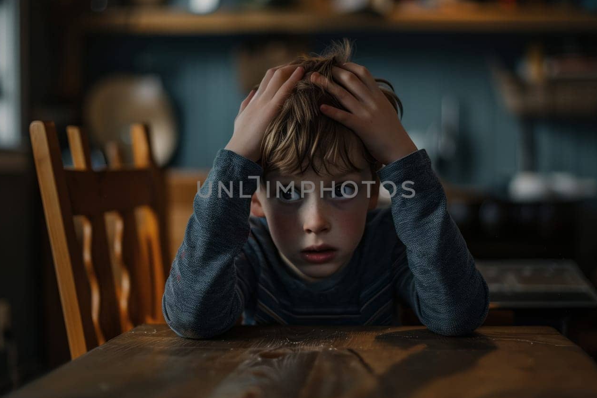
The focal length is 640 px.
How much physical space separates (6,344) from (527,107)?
243cm

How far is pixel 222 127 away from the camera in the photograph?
319 cm

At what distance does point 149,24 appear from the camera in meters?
2.91

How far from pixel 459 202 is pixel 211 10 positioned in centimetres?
140

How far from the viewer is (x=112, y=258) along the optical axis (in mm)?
2580

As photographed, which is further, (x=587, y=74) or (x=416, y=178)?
(x=587, y=74)

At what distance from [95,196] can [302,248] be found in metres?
0.34

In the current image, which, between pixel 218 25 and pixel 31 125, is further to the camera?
pixel 218 25

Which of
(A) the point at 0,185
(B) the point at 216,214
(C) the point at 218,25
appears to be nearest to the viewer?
(B) the point at 216,214

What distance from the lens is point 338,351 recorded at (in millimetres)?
648

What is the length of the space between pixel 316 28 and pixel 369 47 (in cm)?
33

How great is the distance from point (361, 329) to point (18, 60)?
2342mm

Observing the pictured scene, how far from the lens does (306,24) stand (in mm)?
2853

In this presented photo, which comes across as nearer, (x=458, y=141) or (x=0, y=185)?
(x=0, y=185)

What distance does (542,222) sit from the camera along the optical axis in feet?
8.37

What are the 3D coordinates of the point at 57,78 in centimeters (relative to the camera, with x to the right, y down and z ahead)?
(-115, -57, 304)

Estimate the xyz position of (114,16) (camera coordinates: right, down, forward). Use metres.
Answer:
(-0.84, -0.84, 2.93)

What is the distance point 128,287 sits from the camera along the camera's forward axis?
3.45 feet

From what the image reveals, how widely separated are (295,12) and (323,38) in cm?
28

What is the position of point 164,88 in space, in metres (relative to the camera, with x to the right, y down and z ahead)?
(-0.67, -0.55, 3.20)

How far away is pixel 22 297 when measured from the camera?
2626 mm

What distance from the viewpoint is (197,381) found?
1.80 feet

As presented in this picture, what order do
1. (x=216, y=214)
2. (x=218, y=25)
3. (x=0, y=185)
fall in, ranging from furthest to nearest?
(x=218, y=25), (x=0, y=185), (x=216, y=214)
